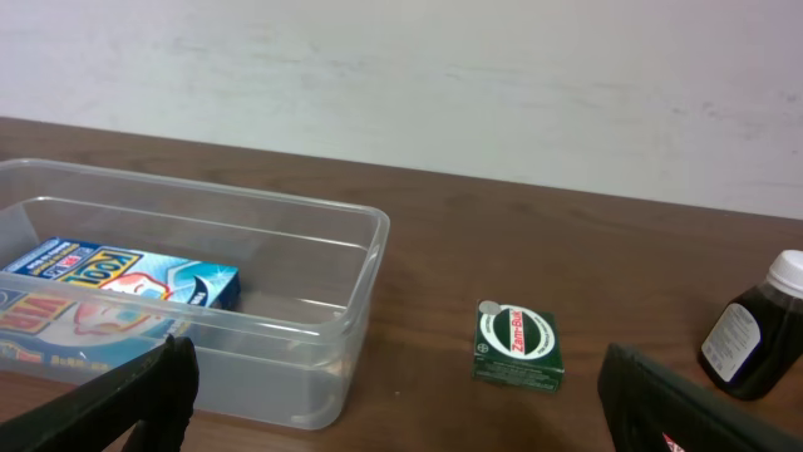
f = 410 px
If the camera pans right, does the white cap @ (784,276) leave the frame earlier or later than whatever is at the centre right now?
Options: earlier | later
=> later
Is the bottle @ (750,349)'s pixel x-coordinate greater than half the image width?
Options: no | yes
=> yes
